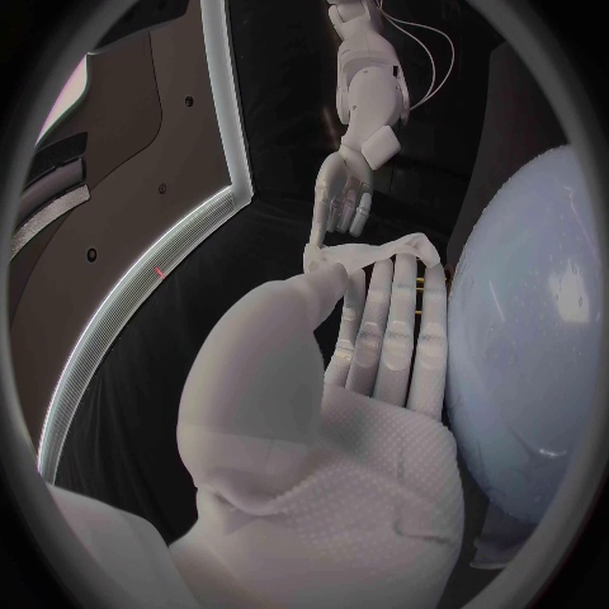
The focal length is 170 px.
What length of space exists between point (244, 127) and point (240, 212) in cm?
61.9

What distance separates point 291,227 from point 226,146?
803 mm

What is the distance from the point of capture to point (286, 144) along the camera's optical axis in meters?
1.074

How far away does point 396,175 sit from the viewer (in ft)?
2.730

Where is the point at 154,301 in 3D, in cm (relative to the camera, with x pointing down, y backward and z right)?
(-2.4, -89.4, -103.3)

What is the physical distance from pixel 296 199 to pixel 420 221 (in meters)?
0.963

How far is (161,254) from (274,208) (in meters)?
0.942

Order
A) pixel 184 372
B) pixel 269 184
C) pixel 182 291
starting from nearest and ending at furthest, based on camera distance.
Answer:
pixel 184 372 < pixel 182 291 < pixel 269 184

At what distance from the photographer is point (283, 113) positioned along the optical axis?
3.052 feet

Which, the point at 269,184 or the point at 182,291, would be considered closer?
the point at 182,291

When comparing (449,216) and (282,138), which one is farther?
(282,138)

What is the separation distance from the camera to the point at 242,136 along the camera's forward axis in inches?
44.86

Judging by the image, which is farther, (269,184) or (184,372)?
(269,184)

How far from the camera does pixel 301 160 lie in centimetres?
110.4

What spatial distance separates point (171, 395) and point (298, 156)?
1421 mm

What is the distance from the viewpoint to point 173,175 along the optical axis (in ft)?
2.721

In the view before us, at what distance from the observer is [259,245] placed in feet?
3.613

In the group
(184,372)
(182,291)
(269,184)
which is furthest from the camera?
(269,184)

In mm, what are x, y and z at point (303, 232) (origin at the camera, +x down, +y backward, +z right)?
(-393, -1113, -18)

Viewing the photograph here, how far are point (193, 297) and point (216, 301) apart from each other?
0.181 metres

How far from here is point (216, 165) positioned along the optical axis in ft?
3.556

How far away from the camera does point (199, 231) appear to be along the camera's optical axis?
3.859 ft

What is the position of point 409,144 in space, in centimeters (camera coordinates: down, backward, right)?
(-71.0, -68.1, 56.2)
